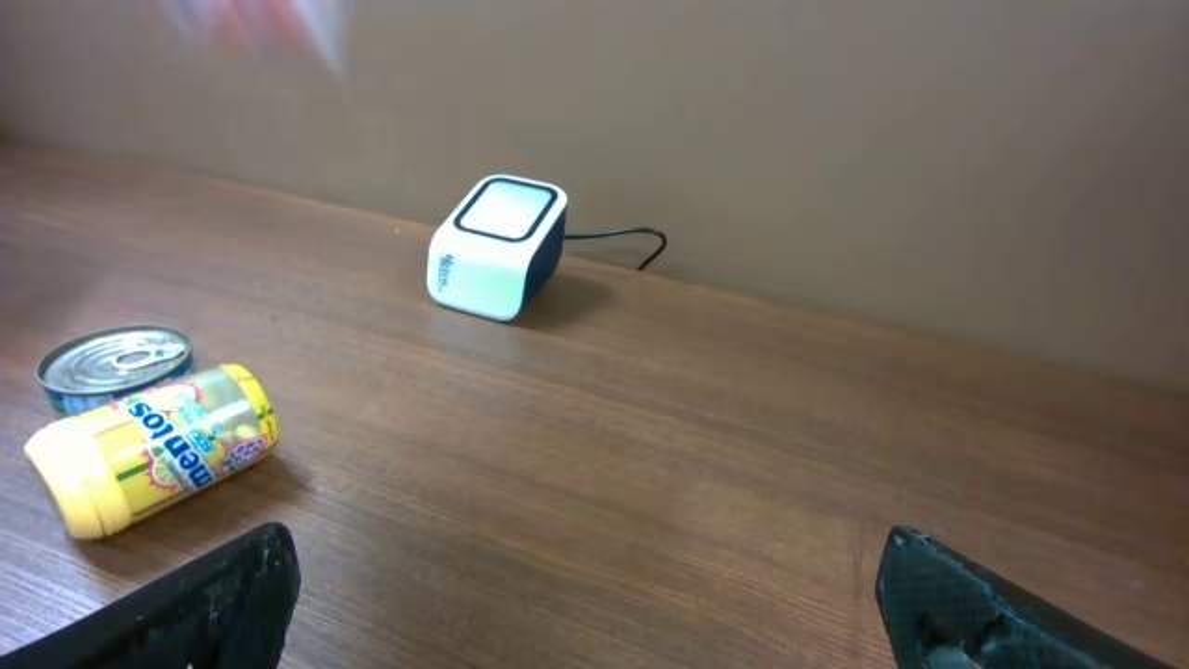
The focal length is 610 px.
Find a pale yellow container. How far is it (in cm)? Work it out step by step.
Position in the image: (134, 454)
Endpoints: (132, 396), (183, 499)
Size in the image = √((183 - 132)² + (499 - 396)²) = 115 px
Real size ≈ 5.5 cm
Depth = focal length · real size / size in the image = 610 · 5.5 / 115 = 29.2 cm
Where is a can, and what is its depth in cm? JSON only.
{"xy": [117, 361], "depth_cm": 35.4}
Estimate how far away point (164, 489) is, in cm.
28.2
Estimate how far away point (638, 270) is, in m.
0.636
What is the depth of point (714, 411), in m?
0.430
